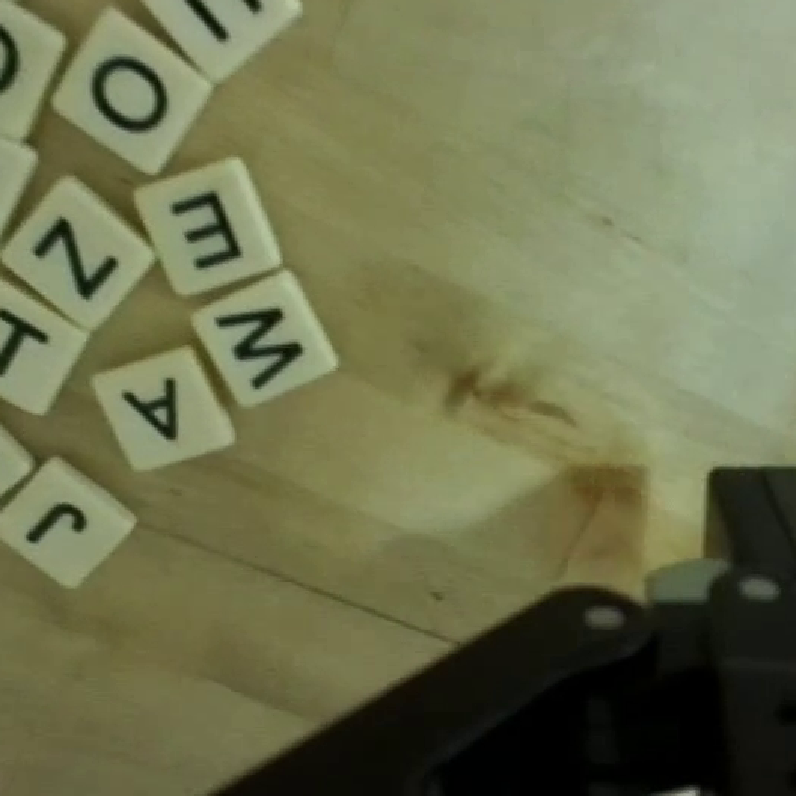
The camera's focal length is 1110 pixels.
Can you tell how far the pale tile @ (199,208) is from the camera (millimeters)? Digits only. 180
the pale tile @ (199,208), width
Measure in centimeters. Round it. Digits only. 2
